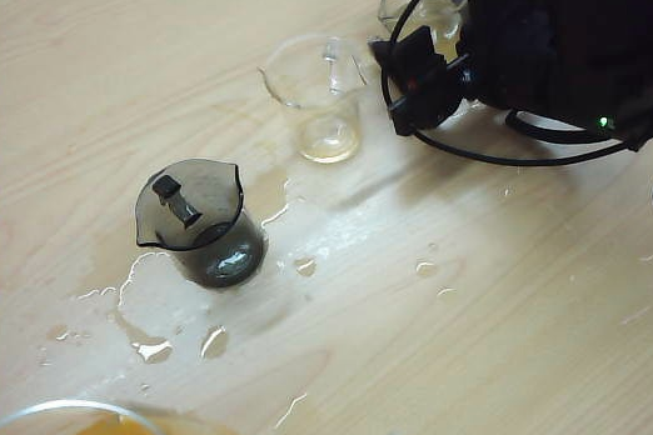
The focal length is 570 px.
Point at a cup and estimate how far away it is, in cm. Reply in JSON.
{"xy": [313, 71], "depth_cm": 43.3}
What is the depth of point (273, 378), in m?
0.335
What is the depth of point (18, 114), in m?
0.425
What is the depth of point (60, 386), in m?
0.336
